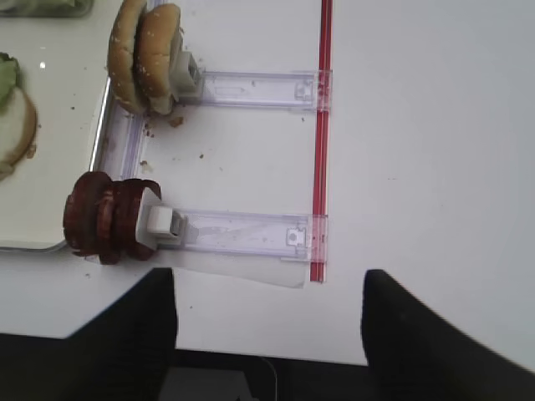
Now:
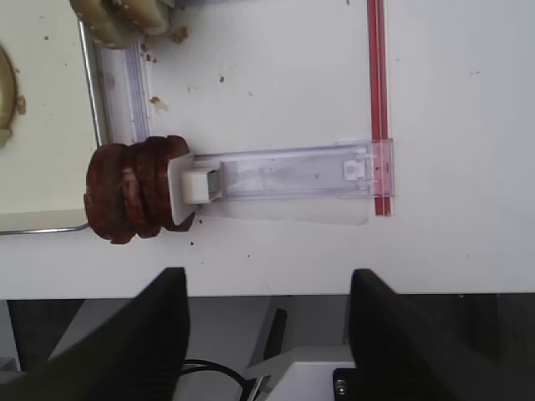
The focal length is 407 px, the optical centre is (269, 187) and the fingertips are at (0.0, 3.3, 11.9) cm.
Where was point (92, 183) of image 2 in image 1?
[78, 188]
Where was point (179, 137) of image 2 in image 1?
[155, 182]
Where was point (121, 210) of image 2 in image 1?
[93, 222]
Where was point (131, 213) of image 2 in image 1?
[100, 226]
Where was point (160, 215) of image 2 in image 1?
[124, 232]
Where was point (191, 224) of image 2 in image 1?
[148, 257]
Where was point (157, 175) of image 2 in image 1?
[132, 199]
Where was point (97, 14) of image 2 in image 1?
[126, 75]
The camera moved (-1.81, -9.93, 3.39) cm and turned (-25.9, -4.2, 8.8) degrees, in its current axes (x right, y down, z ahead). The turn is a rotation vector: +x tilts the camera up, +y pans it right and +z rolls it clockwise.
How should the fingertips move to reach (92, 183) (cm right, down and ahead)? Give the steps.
In image 1: (78, 188)
Lens distortion: small
Corrected for the turn = (78, 188) rotated by (25.9, 4.2, -8.8) degrees = (86, 25)
Shift in y = 25 - 183 = -158 px
Pixels from centre = 25 - 187 = -162 px
Depth = (focal length * move down - pixels from centre * move ahead) / shift = (407 * (-9.93) - (-162) * 3.39) / (-158) = (-4041.51 - (-549.18)) / (-158) = -3492.33 / (-158) = 22.1 cm
Right of the camera = (x - centre x) * depth / focal length = (92 - 269) * 22.1 / 407 = -9.6 cm
Down from the camera = (y - centre y) * depth / focal length = (183 - 187) * 22.1 / 407 = -0.2 cm
Offset = (right, down, depth) - fingertips = (-9.6, -0.2, 22.1) - (0.0, 3.3, 11.9) = (-9.6, -3.5, 10.2) cm
Would closing now pinch that exact spot? no
